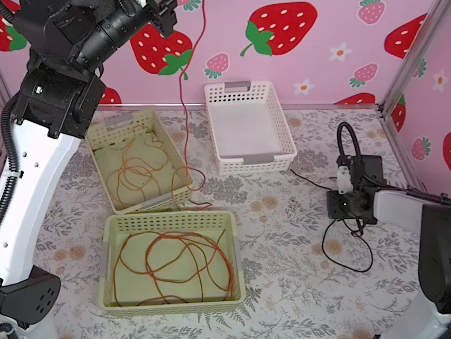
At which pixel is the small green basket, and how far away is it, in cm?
(139, 165), 109.4 cm
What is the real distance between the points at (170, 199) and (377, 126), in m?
0.685
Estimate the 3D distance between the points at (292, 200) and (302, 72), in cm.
40.0
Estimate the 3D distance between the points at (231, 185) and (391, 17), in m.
0.615
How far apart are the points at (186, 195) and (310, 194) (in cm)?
33.1
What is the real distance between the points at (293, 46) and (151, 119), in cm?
45.2
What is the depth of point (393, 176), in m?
1.075
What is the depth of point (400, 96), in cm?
121.1
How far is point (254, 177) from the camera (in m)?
1.073
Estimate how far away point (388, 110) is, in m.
1.260
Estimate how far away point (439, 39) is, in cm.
104.1
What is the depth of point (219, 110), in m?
1.225
